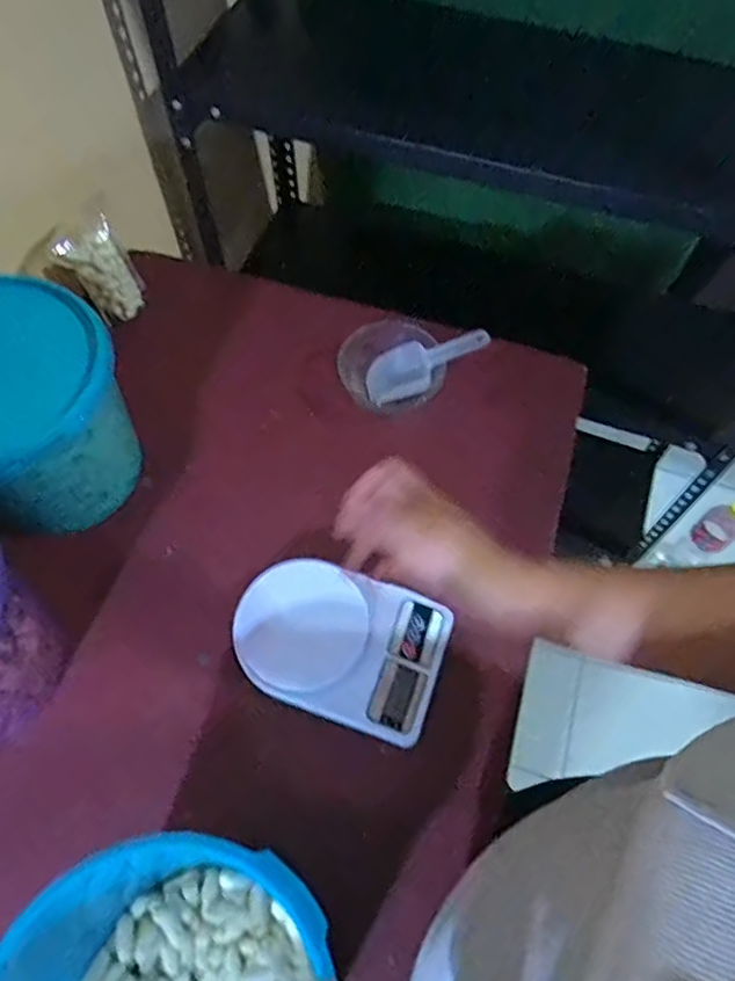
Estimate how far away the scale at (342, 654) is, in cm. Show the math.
Endpoints: (237, 604), (437, 682)
Physical size: about 20.4 cm
Size in the image = sqrt((437 - 237)^2 + (682 - 604)^2) = 215 px
Focal length: about 660 px
Depth = focal length * physical size / size in the image = 660 * 20.4 / 215 = 62.6 cm
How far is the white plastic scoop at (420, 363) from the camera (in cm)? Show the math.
Endpoints: (365, 382), (490, 340)
Physical size: about 15.2 cm
Size in the image = sqrt((490 - 365)^2 + (382 - 340)^2) = 132 px
Depth = focal length * physical size / size in the image = 660 * 15.2 / 132 = 76.0 cm
